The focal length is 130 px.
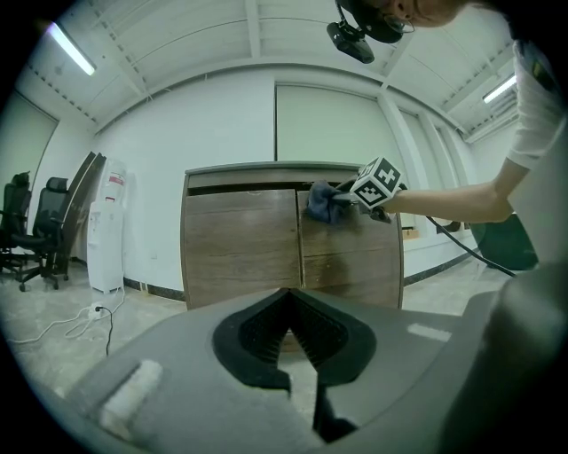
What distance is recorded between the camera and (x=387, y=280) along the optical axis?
1.206ft

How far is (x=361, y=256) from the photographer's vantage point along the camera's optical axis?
376 mm

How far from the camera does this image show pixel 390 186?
8.37 inches

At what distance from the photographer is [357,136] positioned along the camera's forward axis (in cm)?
122.6

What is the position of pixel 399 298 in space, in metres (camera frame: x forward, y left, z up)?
(0.358, -0.422, -0.276)

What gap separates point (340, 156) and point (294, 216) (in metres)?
1.158

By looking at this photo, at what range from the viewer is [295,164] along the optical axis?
0.393 meters

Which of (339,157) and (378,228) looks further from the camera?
(339,157)

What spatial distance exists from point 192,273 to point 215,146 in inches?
42.52

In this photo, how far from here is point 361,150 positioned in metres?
1.207

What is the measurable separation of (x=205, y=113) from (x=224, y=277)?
5.270 ft

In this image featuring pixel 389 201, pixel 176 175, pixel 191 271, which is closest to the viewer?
pixel 389 201

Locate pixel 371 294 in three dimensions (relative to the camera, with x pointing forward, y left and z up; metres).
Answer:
(0.362, -0.286, -0.236)

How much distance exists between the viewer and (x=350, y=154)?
1.196m

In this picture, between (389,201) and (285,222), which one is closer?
(389,201)

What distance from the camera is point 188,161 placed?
96.3 centimetres

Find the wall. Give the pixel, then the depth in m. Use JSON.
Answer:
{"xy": [232, 123], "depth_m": 1.022}

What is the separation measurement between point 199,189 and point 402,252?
0.729 meters
